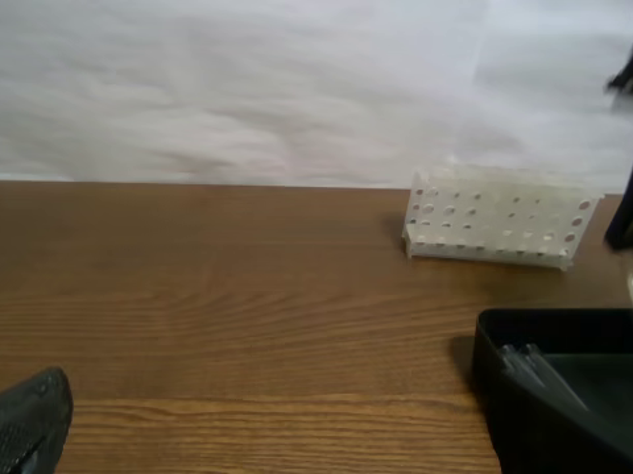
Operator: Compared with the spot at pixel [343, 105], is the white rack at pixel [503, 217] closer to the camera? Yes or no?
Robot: Yes.
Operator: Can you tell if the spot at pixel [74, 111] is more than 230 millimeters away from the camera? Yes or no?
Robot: Yes.
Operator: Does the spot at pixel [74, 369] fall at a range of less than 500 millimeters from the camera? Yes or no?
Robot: Yes.
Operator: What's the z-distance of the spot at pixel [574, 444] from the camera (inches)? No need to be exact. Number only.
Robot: 3
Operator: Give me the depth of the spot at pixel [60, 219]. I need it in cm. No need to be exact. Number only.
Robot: 50
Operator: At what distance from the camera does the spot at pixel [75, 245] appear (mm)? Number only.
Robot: 453
